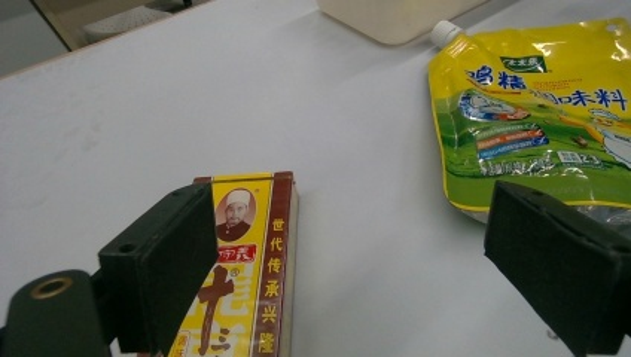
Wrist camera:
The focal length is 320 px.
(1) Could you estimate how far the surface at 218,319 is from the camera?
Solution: 5.3 inches
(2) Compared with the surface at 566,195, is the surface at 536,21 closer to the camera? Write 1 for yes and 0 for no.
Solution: 0
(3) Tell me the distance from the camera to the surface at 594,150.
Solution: 6.3 inches
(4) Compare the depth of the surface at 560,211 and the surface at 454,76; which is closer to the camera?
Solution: The surface at 560,211
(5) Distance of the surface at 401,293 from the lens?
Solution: 6.1 inches
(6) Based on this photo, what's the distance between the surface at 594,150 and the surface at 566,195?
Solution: 1.5 inches
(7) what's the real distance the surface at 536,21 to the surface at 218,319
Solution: 14.1 inches
